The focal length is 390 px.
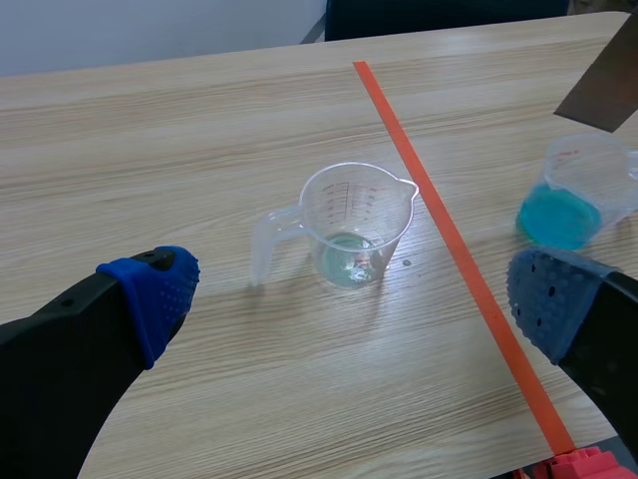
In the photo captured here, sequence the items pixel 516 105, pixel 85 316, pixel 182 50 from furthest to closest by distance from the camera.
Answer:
pixel 182 50 → pixel 516 105 → pixel 85 316

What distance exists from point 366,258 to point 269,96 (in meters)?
0.320

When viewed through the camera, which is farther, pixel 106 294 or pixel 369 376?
pixel 369 376

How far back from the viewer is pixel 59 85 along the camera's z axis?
0.525 m

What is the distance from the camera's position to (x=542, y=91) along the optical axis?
0.560 m

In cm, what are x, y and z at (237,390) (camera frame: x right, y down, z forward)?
(-6.9, 11.7, 31.9)

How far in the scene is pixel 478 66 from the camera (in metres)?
0.589

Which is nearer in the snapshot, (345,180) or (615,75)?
(615,75)

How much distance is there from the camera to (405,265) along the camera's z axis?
391 mm

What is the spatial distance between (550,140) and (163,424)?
542mm

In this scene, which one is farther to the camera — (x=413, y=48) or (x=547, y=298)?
(x=413, y=48)

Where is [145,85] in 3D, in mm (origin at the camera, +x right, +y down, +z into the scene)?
(-243, -222, 532)

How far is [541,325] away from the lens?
0.096 m

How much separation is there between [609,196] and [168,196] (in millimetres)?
466

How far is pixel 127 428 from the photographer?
0.300 metres

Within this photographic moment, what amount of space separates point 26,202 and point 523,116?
61.5 centimetres

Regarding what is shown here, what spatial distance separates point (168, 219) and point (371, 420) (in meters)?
0.280

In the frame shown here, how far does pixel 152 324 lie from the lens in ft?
0.312

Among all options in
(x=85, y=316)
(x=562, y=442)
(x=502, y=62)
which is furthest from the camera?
(x=502, y=62)

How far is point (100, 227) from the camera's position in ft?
1.316

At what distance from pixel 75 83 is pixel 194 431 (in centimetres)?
49.4

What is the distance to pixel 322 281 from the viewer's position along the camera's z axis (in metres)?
0.377

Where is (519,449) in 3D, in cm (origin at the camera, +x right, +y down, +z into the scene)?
(15.4, 15.8, 30.3)
